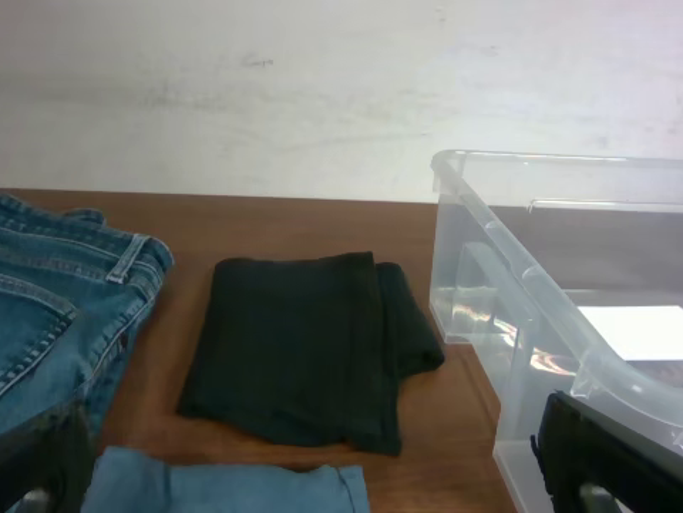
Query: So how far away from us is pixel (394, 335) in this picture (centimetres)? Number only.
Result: 36.7
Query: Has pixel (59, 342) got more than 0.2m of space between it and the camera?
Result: yes
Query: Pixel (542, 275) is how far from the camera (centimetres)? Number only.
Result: 22.7
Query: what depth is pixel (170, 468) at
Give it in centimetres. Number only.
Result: 22.9
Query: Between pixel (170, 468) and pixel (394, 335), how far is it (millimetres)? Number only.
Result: 194
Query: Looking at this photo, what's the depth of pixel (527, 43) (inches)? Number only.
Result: 21.9
